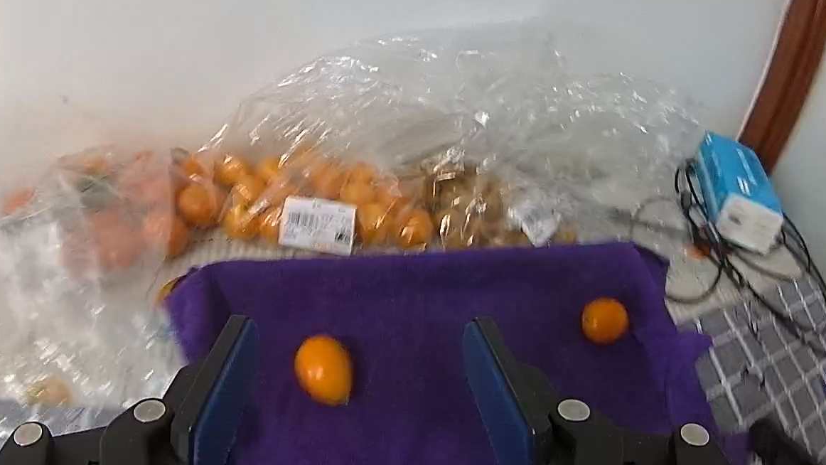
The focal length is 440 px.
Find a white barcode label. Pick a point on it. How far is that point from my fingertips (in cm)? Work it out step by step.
Where the fingertips would meet: at (360, 327), depth ~ 13.1 cm
White barcode label: at (317, 223), depth ~ 32.5 cm
Ahead = object depth - fingertip depth = 32.5 - 13.1 = 19.4 cm
Right of the fingertips ~ -3.3 cm
Down from the fingertips ~ -2.7 cm
Straight-line distance = sqrt(ahead**2 + right**2 + down**2) = sqrt(19.4**2 + (-3.3)**2 + (-2.7)**2) = 19.9 cm
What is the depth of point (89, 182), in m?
0.29
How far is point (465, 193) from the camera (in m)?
0.34
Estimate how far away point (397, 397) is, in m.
0.25
